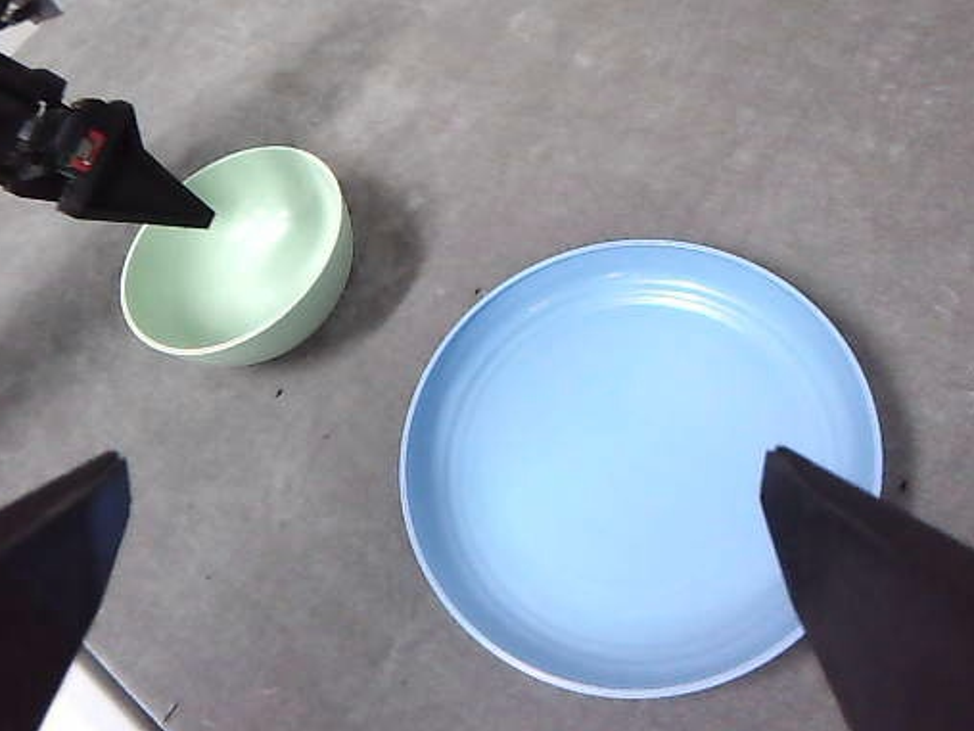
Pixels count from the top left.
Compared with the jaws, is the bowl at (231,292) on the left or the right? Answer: For the bowl at (231,292), it's left.
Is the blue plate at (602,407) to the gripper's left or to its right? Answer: The answer is right.
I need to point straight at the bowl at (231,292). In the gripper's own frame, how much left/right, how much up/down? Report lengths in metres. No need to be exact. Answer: The sideways and vertical offset from the gripper's axis to the bowl at (231,292) is 0.13 metres left and 0.13 metres down.
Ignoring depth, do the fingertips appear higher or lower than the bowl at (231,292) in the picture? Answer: The fingertips are lower in the picture.
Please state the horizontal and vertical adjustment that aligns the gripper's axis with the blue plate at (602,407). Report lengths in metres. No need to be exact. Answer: Move the gripper 0.07 metres right and 0.13 metres down.
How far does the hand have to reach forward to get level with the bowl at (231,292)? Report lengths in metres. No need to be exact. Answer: Roughly 0.38 metres.
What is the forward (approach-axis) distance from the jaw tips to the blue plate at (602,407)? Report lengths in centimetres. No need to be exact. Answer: 24 centimetres forward.
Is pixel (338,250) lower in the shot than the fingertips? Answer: No.
